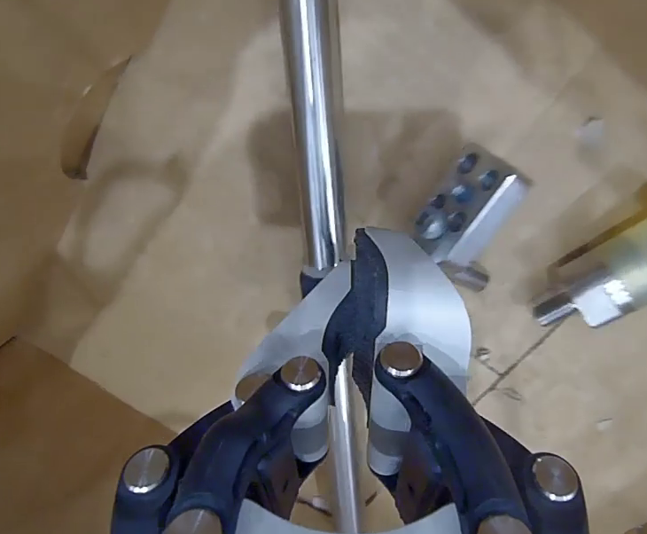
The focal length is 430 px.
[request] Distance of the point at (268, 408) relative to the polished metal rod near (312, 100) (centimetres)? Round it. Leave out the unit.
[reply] 8
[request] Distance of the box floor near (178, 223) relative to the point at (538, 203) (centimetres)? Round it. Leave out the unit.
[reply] 13
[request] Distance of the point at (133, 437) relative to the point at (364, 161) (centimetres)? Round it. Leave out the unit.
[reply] 15
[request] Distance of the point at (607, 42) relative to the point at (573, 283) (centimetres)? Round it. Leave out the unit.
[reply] 7
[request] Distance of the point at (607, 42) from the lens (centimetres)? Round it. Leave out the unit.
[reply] 11
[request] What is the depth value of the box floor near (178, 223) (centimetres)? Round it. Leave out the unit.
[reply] 16
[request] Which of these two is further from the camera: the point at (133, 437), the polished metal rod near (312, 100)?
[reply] point at (133, 437)
